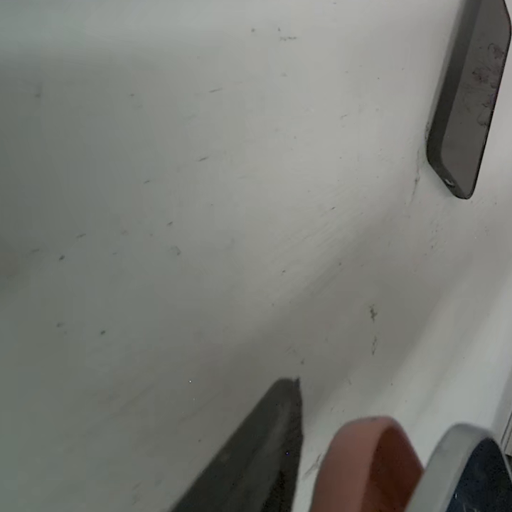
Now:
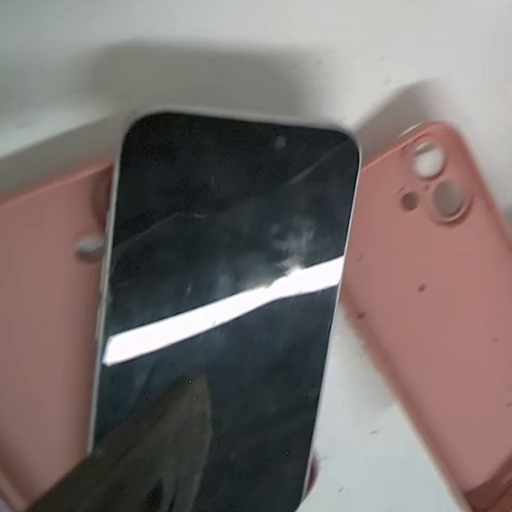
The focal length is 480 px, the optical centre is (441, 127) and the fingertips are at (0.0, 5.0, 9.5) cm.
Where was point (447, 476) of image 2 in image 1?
out of view
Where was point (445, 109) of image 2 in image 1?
[261, 266]
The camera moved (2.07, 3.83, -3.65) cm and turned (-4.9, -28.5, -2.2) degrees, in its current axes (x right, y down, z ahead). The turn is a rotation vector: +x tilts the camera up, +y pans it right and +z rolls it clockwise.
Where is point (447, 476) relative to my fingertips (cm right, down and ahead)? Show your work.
Same point in image 1: out of view, so can't triangulate
Estimated depth ≈ 20.2 cm
Right of the camera ≈ 0.2 cm
Down from the camera ≈ 13.8 cm
Offset = (right, down, depth) - fingertips = (0.2, 13.8, 20.2) - (0.0, 5.0, 9.5) = (0.2, 8.8, 10.7) cm
If I closed now, would that point be between the fingertips? no
